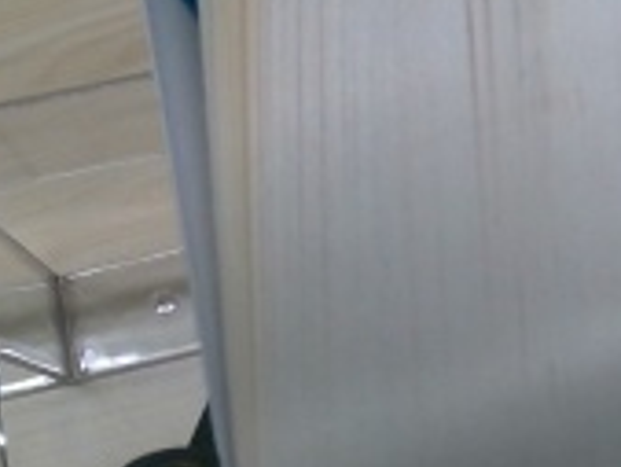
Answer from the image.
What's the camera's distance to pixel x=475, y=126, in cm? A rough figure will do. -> 6 cm
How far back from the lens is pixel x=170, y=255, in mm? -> 316 mm
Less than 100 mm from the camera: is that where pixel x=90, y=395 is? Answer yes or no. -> no
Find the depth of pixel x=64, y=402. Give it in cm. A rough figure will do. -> 30 cm
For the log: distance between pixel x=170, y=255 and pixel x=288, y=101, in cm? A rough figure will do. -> 26 cm
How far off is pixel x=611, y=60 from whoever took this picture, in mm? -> 63 mm
